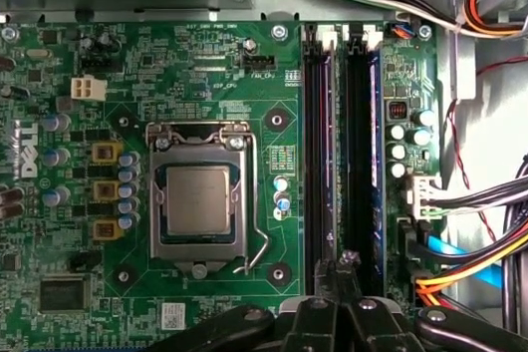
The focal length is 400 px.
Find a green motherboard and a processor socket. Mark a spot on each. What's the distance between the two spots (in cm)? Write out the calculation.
Green motherboard: at (143, 68), depth: about 19.4 cm
Processor socket: at (197, 201), depth: about 18.7 cm
Gap across the image: about 7.0 cm
Depth gap = 19.4 - 18.7 = 0.7 cm
Distance = sqrt(gap across the image^2 + depth gap^2) = sqrt(7.0^2 + 0.7^2) = 7.0 cm
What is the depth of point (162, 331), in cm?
19.0
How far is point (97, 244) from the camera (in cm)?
19.0
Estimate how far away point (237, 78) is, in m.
0.195
